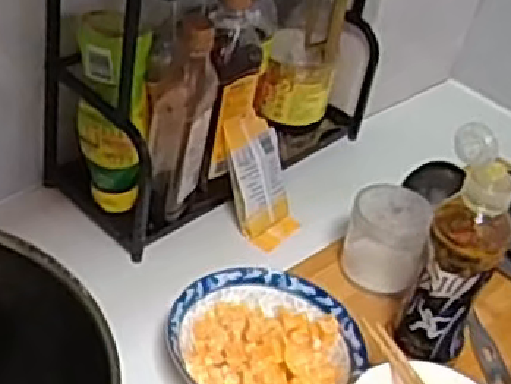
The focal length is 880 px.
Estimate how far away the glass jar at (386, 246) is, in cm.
92.5
